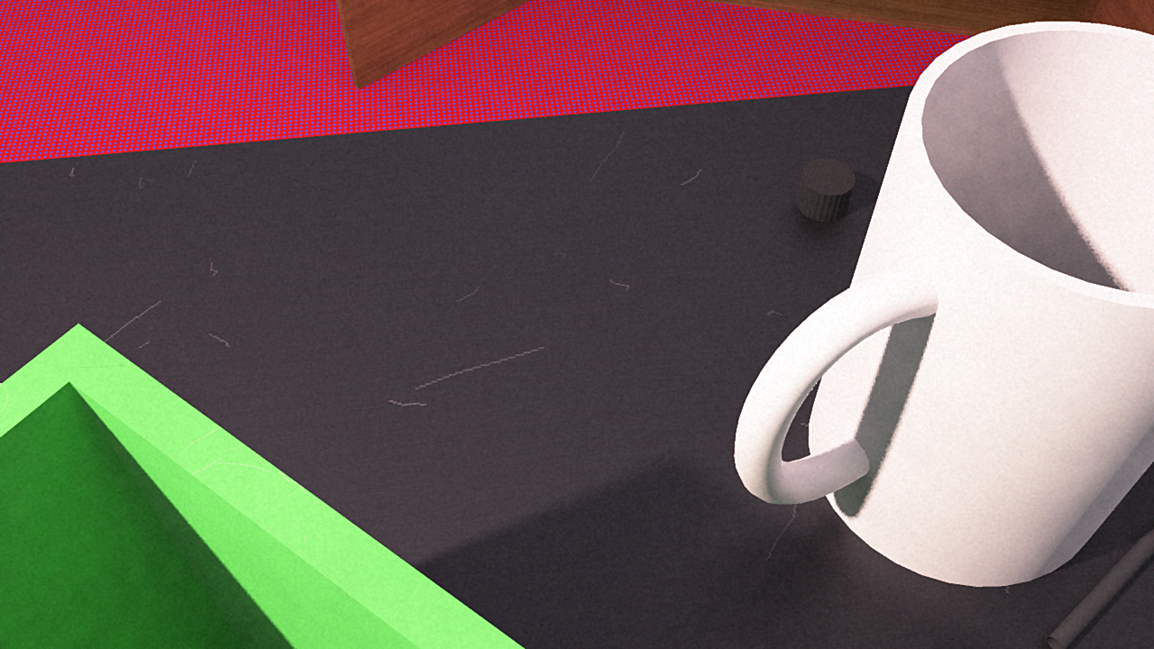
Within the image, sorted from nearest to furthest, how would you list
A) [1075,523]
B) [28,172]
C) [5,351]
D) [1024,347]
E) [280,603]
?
[280,603] < [1024,347] < [1075,523] < [5,351] < [28,172]

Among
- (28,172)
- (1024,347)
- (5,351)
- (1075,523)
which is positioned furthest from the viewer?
(28,172)

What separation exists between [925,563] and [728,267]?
4.25 inches

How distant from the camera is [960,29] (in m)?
1.842

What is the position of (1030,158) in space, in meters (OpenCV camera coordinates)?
(0.106, -0.039, 0.253)

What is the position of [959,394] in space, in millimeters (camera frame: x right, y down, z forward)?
(76, 14, 216)

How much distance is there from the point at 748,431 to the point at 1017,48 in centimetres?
9.9

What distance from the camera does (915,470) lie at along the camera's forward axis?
241mm

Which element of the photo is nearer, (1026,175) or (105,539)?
(105,539)

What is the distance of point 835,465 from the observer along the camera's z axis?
25.3 cm

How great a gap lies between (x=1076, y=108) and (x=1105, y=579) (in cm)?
11.4

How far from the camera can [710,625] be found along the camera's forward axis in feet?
0.857

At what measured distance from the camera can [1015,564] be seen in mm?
257

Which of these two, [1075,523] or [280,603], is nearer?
[280,603]

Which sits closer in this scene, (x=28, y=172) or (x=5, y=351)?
(x=5, y=351)

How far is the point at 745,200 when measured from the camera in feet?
1.140

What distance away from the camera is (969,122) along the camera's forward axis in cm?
24.1

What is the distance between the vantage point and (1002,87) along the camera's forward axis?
9.29 inches

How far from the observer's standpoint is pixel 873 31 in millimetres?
1856

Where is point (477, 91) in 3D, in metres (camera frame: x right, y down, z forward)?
(-0.162, -0.379, 1.762)

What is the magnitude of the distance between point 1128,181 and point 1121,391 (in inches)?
2.75

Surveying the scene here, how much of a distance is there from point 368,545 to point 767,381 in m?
0.094

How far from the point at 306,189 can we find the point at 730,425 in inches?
6.22
